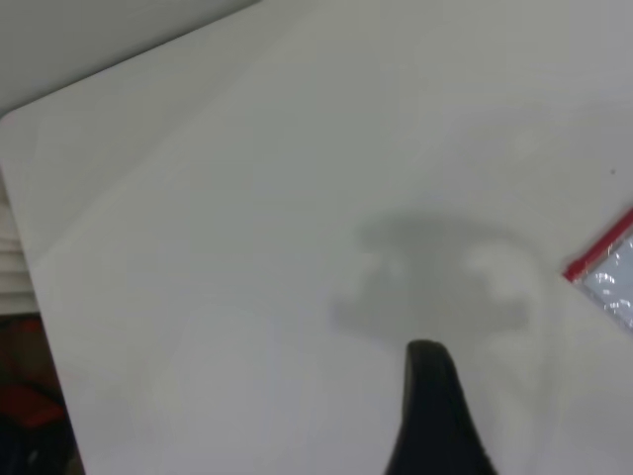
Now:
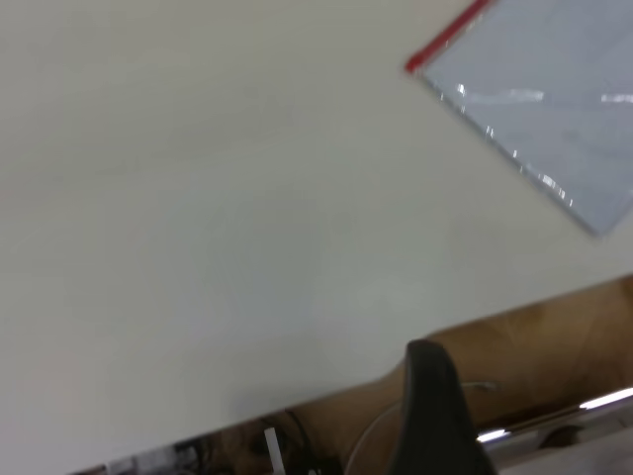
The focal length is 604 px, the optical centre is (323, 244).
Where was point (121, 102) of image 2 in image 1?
[273, 318]
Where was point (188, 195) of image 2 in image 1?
[342, 412]
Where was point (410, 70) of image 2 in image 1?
[569, 278]
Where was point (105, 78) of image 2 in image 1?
[257, 294]
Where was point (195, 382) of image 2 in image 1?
out of view
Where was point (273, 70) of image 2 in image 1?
[418, 280]
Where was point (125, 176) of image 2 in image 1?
[282, 392]
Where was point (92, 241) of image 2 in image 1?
[258, 457]
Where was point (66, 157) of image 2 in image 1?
[229, 374]
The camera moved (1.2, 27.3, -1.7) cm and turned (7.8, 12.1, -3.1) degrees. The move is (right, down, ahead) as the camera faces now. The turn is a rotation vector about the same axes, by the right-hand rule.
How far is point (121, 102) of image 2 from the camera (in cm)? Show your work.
In image 1: (273, 318)
Lens distortion: small
Without the rotation = (273, 318) rotated by (-7.8, -12.1, 3.1) degrees = (130, 402)
Parallax in y = 402 − 102 = 300 px
Pixels from centre = 402 − 244 = 158 px
Depth = (focal length × move down − pixels from centre × move ahead) / parallax = (604 × 27.3 − 158 × (-1.7)) / 300 = (16489.2 − (-268.6)) / 300 = 16757.8 / 300 = 55.9 cm
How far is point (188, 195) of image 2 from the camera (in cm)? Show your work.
In image 1: (342, 412)
Lens distortion: small
Without the rotation = (342, 412) rotated by (-7.8, -12.1, 3.1) degrees = (199, 506)
Parallax in y = 506 − 195 = 311 px
Pixels from centre = 506 − 244 = 262 px
Depth = (focal length × move down − pixels from centre × move ahead) / parallax = (604 × 27.3 − 262 × (-1.7)) / 311 = (16489.2 − (-445.4)) / 311 = 16934.6 / 311 = 54.5 cm
